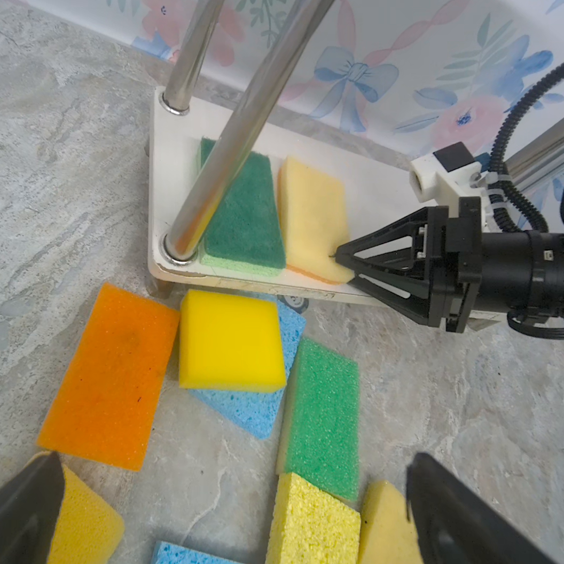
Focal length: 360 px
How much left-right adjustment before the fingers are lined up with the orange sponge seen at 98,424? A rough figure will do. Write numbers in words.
left by three inches
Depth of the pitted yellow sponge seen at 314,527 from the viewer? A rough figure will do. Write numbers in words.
eleven inches
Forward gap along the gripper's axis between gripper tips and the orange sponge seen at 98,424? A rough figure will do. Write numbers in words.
four inches
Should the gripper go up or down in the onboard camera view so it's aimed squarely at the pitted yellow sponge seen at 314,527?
down
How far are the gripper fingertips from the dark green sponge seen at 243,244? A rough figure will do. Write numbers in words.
eight inches
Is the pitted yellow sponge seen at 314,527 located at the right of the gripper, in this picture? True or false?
true
